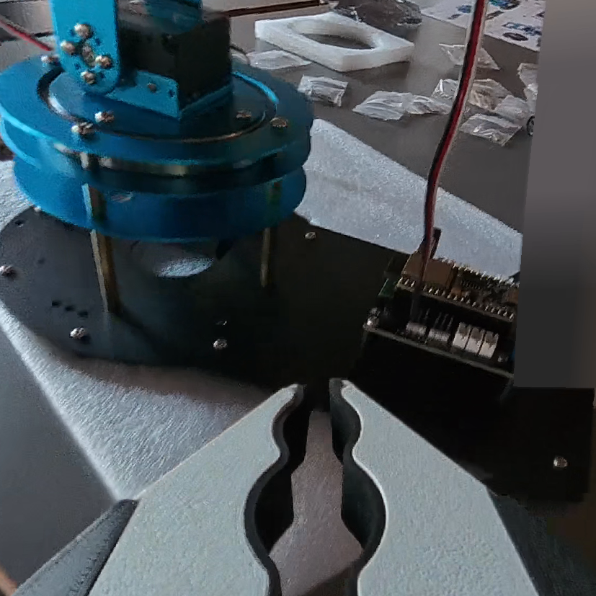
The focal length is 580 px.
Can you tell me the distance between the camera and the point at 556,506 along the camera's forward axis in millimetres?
200

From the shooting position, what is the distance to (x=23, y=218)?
30.7 cm

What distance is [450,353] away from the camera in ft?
0.746

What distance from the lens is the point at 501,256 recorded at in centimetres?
34.4

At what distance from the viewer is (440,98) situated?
582 mm

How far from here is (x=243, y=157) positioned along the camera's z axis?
0.730ft
